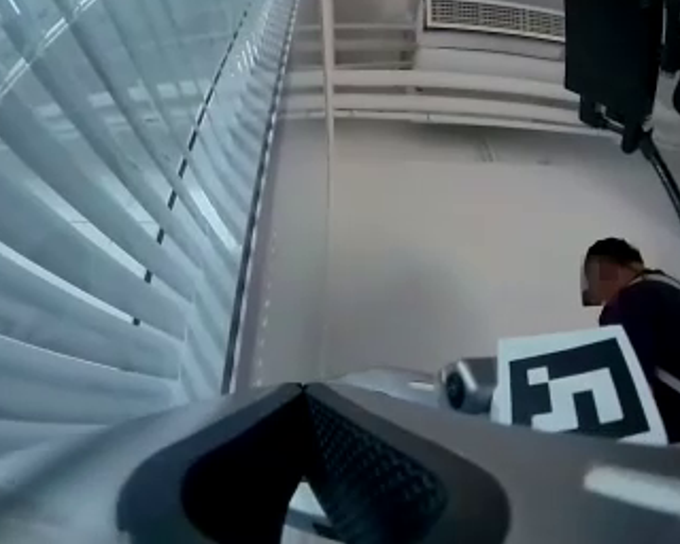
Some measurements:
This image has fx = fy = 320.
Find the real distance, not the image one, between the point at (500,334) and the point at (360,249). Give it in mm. Roughly 766 millimetres.
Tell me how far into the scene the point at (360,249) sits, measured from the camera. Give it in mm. Roughly 1569 millimetres.
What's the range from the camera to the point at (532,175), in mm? Roughly 1777 millimetres.
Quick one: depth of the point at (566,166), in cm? Roughly 182.3 centimetres.
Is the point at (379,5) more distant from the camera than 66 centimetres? Yes.
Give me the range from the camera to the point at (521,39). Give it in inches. Roughly 53.7 inches.
